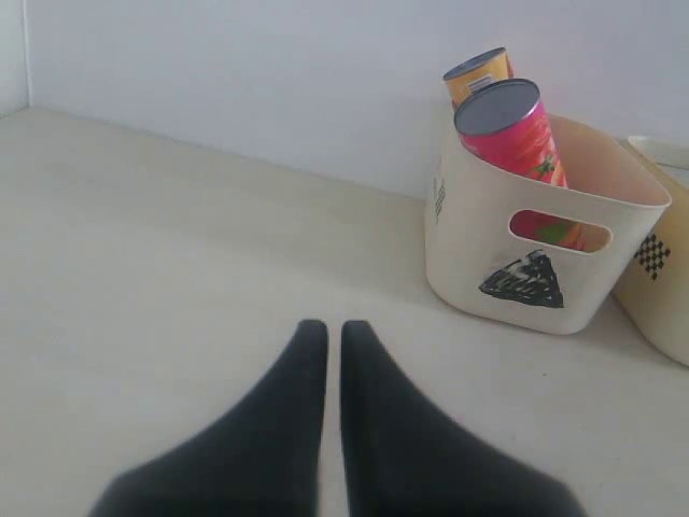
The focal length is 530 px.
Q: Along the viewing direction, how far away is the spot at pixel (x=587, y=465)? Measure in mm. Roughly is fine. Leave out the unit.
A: 354
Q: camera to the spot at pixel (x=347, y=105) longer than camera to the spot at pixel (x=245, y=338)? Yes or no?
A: yes
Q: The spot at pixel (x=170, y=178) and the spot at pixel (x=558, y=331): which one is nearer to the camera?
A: spot at pixel (x=558, y=331)
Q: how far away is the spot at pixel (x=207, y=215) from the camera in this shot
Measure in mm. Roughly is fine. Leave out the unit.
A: 537
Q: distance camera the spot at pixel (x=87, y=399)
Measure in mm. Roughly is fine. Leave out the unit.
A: 323
